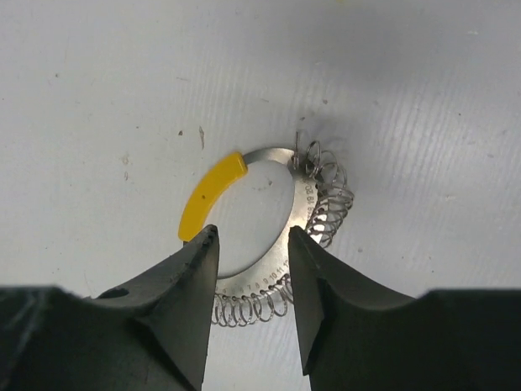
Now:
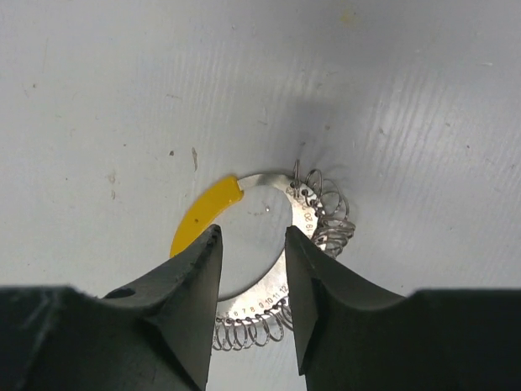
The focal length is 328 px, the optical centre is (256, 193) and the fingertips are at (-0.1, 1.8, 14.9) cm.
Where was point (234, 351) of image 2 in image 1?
[239, 328]
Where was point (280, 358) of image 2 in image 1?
[285, 336]
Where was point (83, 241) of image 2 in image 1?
[98, 223]
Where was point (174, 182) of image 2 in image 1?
[182, 161]
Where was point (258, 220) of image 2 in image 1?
[262, 195]
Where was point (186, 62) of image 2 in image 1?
[193, 47]
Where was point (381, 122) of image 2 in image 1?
[376, 96]
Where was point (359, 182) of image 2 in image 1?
[357, 154]
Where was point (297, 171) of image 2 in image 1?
[298, 144]
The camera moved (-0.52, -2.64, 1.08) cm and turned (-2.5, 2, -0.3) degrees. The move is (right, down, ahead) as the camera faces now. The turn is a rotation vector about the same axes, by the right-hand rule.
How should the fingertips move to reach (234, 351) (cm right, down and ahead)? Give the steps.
Same point in image 1: (239, 328)
Lens distortion: small
Corrected for the turn = (239, 328) rotated by (2.5, -2, 0.3) degrees = (227, 312)
Parallax in y = 312 − 351 = -39 px
Pixels from centre = 312 − 193 = 119 px
Depth = (focal length × move down − pixels from centre × move ahead) / parallax = (328 × (-2.64) − 119 × 1.08) / (-39) = (-865.92 − 128.52) / (-39) = -994.44 / (-39) = 25.5 cm
Right of the camera = (x − centre x) × depth / focal length = (234 − 256) × 25.5 / 328 = -1.7 cm
Down from the camera = (y − centre y) × depth / focal length = (351 − 193) × 25.5 / 328 = 12.3 cm
Offset = (right, down, depth) − fingertips = (-1.7, 12.3, 25.5) − (-0.1, 1.8, 14.9) = (-1.6, 10.5, 10.6) cm
Is that point where the fingertips would close? no
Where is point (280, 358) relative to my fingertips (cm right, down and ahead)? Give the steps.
Same point in image 1: (285, 336)
Lens distortion: small
Corrected for the turn = (285, 336) rotated by (2.5, -2, 0.3) degrees = (272, 319)
Parallax in y = 319 − 358 = -39 px
Pixels from centre = 319 − 193 = 126 px
Depth = (focal length × move down − pixels from centre × move ahead) / parallax = (328 × (-2.64) − 126 × 1.08) / (-39) = (-865.92 − 136.08) / (-39) = -1002 / (-39) = 25.7 cm
Right of the camera = (x − centre x) × depth / focal length = (280 − 256) × 25.7 / 328 = 1.9 cm
Down from the camera = (y − centre y) × depth / focal length = (358 − 193) × 25.7 / 328 = 12.9 cm
Offset = (right, down, depth) − fingertips = (1.9, 12.9, 25.7) − (-0.1, 1.8, 14.9) = (2.0, 11.1, 10.8) cm
Is that point where the fingertips would close? no
